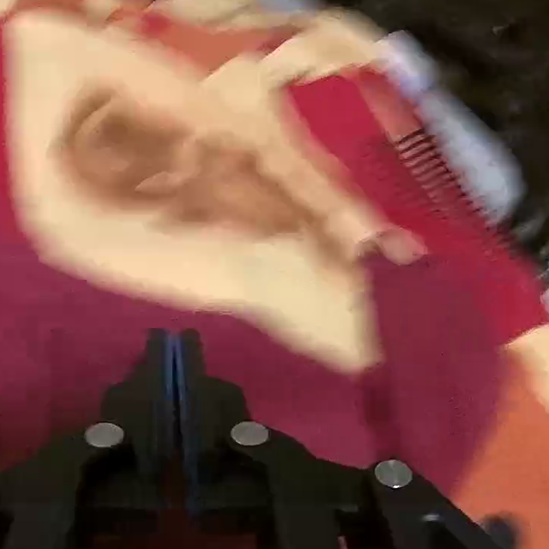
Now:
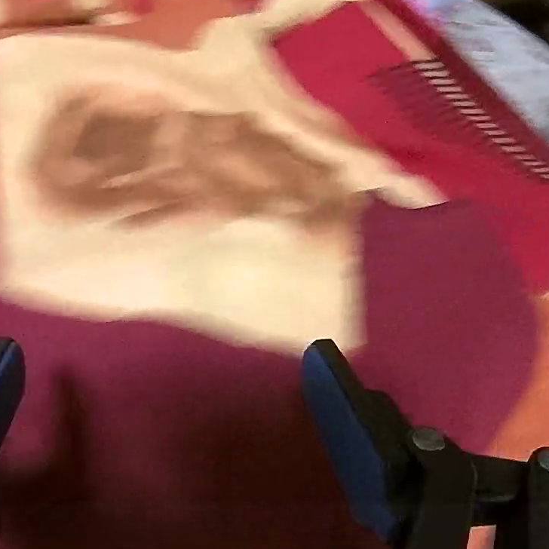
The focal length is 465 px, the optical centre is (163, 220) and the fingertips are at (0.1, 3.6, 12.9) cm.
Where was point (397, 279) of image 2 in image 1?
[398, 312]
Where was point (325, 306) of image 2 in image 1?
[344, 327]
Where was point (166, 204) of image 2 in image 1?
[191, 214]
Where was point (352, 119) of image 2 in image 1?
[351, 173]
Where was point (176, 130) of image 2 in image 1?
[188, 149]
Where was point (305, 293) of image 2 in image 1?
[327, 314]
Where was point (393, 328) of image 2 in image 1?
[397, 352]
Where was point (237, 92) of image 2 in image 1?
[247, 127]
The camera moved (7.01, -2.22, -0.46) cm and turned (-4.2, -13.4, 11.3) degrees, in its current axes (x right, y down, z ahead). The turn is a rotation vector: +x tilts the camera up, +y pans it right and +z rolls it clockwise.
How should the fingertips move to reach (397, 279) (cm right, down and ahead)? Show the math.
In image 1: (398, 312)
Lens distortion: large, but it mostly cancels out here
Corrected for the turn = (398, 312) rotated by (4.2, 13.4, -11.3) degrees = (566, 223)
Parallax in x = 566 - 397 = 169 px
Pixels from centre = 566 - 163 = 403 px
Depth = (focal length × move right - pixels from centre × move ahead) / parallax = (465 × 7.01 - 403 × (-0.46)) / 169 = (3259.65 - (-185.38)) / 169 = 3445.03 / 169 = 20.4 cm
Right of the camera ≈ 11.4 cm
Down from the camera ≈ 2.9 cm
From the fingertips = (right, down, depth) - fingertips = (11.4, 2.9, 20.4) - (0.1, 3.6, 12.9) = (11.3, -0.7, 7.5) cm
Between the fingers? no
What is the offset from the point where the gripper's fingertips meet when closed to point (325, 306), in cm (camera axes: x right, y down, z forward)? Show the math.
In image 1: (344, 327)
Lens distortion: large, but it mostly cancels out here
Corrected for the turn = (344, 327) rotated by (4.2, 13.4, -11.3) degrees = (498, 250)
Parallax in x = 498 - 325 = 173 px
Pixels from centre = 498 - 163 = 335 px
Depth = (focal length × move right - pixels from centre × move ahead) / parallax = (465 × 7.01 - 335 × (-0.46)) / 173 = (3259.65 - (-154.1)) / 173 = 3413.75 / 173 = 19.7 cm
Right of the camera ≈ 7.3 cm
Down from the camera ≈ 3.8 cm
From the fingertips = (right, down, depth) - fingertips = (7.3, 3.8, 19.7) - (0.1, 3.6, 12.9) = (7.2, 0.2, 6.8) cm
Between the fingers? no
